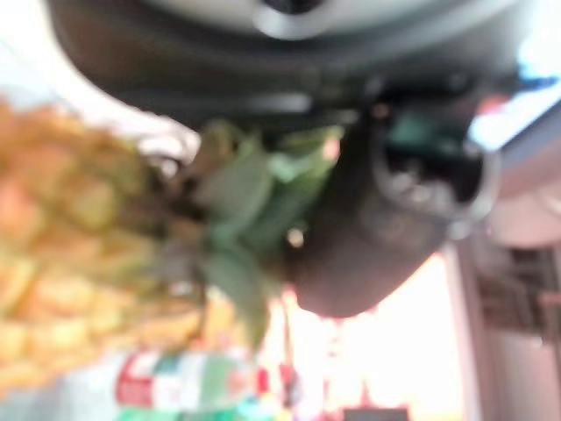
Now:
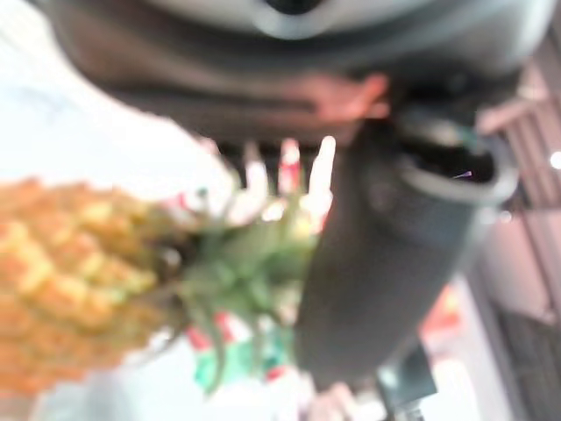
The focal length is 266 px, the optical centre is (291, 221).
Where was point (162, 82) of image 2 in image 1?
on the gripper
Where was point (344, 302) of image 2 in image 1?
on the gripper
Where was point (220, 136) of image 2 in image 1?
on the gripper
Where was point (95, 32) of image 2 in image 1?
on the gripper
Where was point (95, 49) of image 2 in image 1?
on the gripper
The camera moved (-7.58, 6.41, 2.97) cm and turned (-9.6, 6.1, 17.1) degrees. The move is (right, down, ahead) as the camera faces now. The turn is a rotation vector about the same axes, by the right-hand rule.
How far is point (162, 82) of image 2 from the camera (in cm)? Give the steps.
Match in image 1: it moves with the camera, so can't triangulate
Estimated depth ~ 4.9 cm
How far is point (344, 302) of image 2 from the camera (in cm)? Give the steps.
Match in image 1: it moves with the camera, so can't triangulate
Estimated depth ~ 6.7 cm
